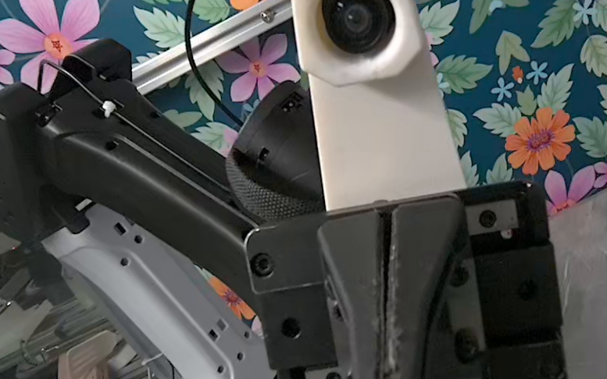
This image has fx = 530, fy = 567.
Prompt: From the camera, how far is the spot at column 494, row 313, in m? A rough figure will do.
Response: Close to 0.16 m.

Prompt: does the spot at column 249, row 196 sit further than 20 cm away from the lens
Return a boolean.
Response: true

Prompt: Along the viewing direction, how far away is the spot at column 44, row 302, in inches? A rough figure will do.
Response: I'd say 53 in.

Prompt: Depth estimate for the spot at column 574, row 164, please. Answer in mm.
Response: 729 mm, roughly.

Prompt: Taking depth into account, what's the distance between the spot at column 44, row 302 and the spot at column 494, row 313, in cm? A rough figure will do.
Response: Straight line: 135 cm.

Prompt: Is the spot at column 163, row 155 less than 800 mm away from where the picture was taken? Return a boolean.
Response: true

